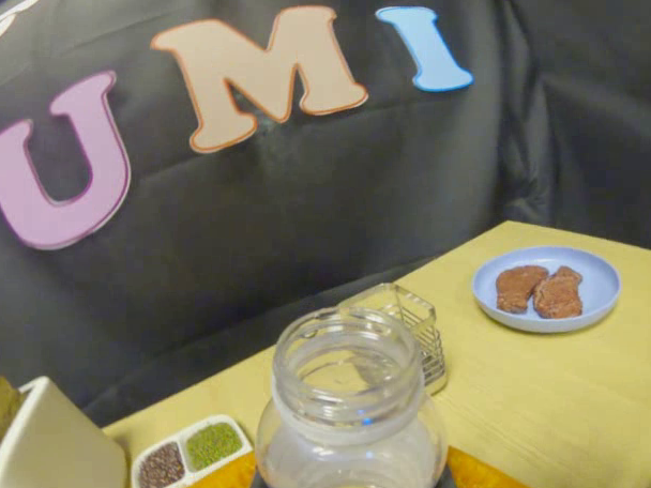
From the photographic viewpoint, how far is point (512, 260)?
1.543 ft

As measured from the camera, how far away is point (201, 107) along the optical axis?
495mm

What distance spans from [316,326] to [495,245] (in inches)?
22.32

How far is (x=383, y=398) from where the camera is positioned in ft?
0.248

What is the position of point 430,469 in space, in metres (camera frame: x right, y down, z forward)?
(0.031, 0.077, 0.082)

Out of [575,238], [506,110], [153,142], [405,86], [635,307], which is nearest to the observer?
[635,307]

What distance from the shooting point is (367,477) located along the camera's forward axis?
0.078 meters

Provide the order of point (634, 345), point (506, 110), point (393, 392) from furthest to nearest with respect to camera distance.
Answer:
point (506, 110) → point (634, 345) → point (393, 392)

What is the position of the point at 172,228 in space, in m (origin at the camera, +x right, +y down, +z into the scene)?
(-0.234, -0.036, 0.508)

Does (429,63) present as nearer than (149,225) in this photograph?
No

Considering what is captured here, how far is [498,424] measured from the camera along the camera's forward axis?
0.752ft

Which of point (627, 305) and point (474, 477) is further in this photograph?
point (627, 305)

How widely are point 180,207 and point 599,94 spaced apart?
0.973 meters

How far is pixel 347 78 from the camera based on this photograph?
580mm

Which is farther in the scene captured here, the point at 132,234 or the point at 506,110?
the point at 506,110

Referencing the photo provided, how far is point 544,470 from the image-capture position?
0.169m

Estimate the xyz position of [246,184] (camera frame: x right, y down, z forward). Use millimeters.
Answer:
(-124, -111, 544)

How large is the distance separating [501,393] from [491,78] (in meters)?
0.809

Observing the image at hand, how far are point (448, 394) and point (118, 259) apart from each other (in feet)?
1.632

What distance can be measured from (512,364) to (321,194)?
42.4 cm

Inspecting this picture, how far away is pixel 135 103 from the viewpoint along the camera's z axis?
45.4cm

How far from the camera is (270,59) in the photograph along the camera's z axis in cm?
52.2

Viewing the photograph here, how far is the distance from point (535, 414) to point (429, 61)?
0.754m
